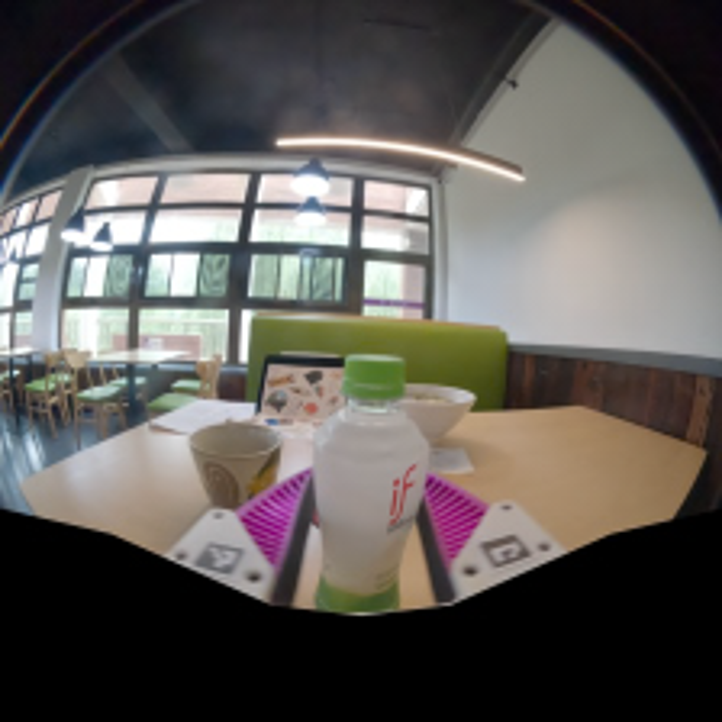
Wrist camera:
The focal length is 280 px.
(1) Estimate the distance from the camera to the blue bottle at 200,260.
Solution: No blue bottle in view, so I can't say.
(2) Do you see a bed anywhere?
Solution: No.
(3) Using depth, how far is the green bench at 468,349 from the spot at 436,198?
Solution: Estimated: 2.62 m.
(4) Is there a wooden table in view?
Solution: Yes.
(5) distance camera the spot at 314,246
Solution: 3.08 m, roughly.
(6) Check whether the camera can see an olive-green cup.
Solution: Yes.
(7) Need depth of the white bowl from the camera.
Solution: Depth: 0.47 m.
